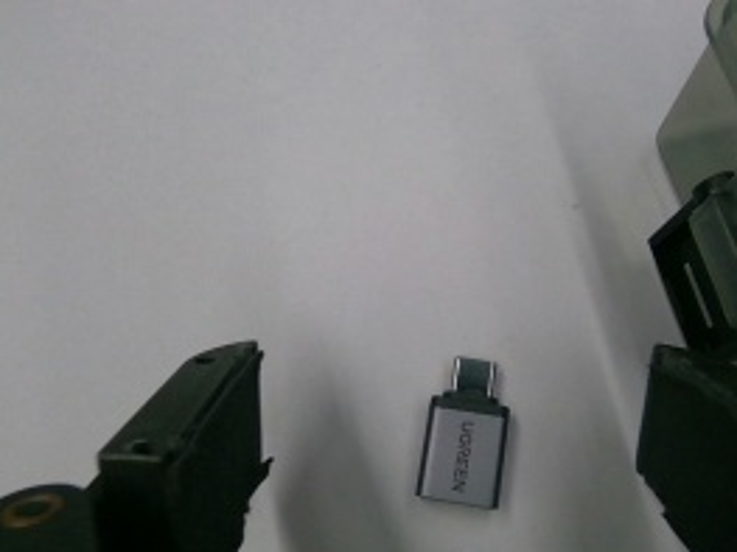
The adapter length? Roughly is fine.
around 3 cm

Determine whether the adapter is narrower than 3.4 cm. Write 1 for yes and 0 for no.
1

